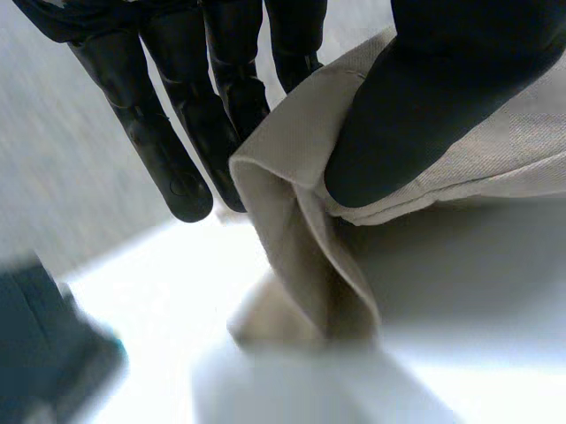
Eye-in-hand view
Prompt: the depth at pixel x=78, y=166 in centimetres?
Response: 53.3 cm.

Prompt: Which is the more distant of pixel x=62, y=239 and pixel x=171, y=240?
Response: Pixel x=62, y=239.

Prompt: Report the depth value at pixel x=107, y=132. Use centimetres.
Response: 54.0 cm.

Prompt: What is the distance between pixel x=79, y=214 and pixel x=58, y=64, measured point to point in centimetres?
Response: 22.3 cm.

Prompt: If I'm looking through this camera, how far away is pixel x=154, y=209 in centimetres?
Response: 59.0 cm.

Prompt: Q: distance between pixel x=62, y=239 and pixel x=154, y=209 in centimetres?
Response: 14.5 cm.

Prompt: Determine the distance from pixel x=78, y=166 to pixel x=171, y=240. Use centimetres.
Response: 20.9 cm.

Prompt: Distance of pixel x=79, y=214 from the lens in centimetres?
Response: 54.5 cm.

